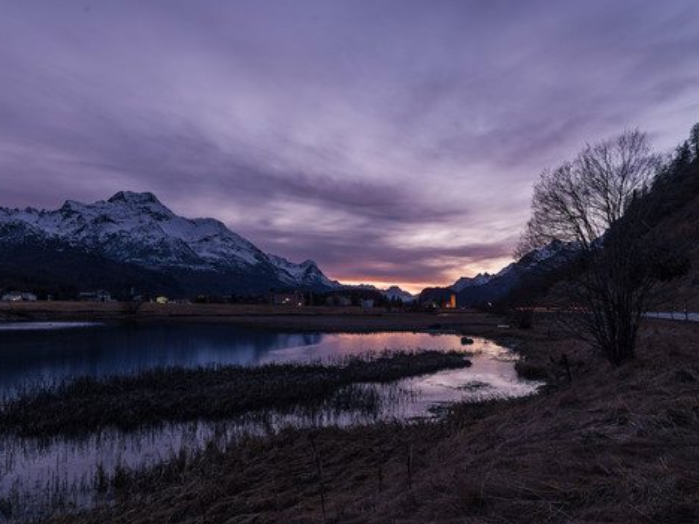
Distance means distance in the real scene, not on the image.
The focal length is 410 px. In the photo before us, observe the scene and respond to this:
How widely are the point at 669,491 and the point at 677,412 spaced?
4.06 m

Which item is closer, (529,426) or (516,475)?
(516,475)

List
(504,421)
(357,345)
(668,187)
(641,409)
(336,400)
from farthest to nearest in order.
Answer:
(357,345), (336,400), (668,187), (504,421), (641,409)

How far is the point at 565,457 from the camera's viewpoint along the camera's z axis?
607 cm

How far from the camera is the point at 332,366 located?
31040 millimetres

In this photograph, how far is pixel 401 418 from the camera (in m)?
17.4

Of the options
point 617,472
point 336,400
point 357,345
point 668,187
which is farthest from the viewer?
point 357,345

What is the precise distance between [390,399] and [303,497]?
13042mm

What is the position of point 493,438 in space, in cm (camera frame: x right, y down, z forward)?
(349, 430, 960)

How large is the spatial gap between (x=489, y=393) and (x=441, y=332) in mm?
50658

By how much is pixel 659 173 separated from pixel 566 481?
46.2 feet

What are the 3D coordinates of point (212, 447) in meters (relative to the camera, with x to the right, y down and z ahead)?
(-4.35, 5.95, 12.82)

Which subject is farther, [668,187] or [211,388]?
[211,388]

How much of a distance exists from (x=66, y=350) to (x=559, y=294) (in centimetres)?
4640

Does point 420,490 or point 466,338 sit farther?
point 466,338

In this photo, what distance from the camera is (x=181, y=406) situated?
1896 cm

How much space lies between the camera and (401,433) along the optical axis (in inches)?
556

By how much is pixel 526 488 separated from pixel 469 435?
6855mm

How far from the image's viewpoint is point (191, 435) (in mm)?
15331

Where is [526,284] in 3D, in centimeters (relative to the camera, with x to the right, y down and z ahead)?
(775, 104, 1779)

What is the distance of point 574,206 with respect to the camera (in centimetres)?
1558

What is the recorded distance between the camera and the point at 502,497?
4991 mm

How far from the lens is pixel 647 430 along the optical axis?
21.9 ft
